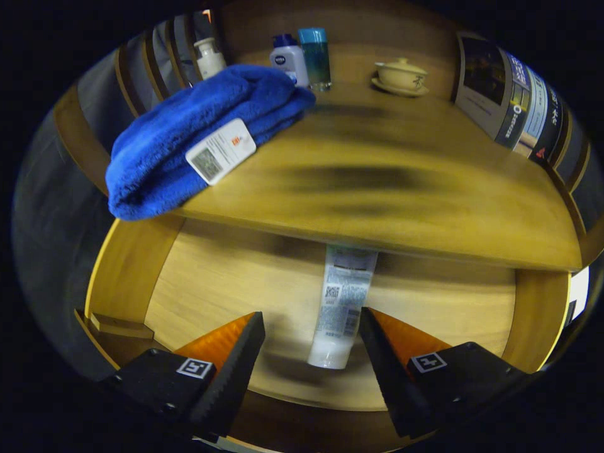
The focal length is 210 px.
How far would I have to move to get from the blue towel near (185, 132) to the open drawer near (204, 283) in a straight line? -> roughly 22 centimeters
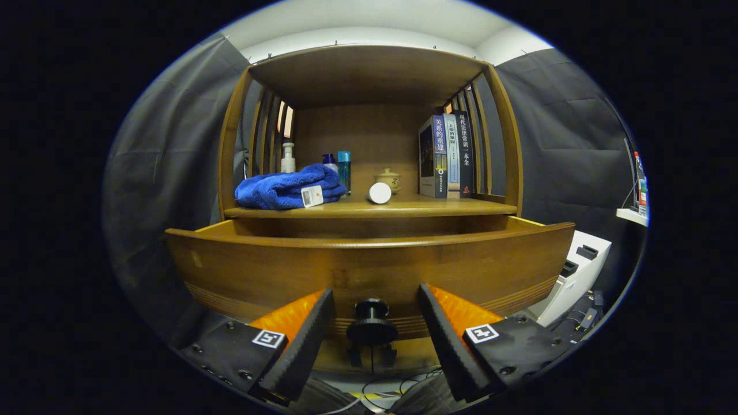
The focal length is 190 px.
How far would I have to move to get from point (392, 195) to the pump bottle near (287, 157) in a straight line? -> roughly 36 centimeters
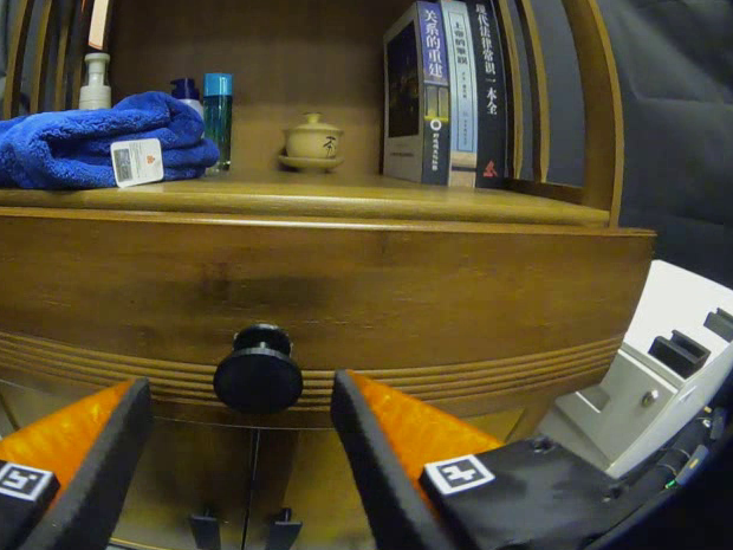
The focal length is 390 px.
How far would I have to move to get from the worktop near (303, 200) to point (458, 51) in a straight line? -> roughly 33 centimeters
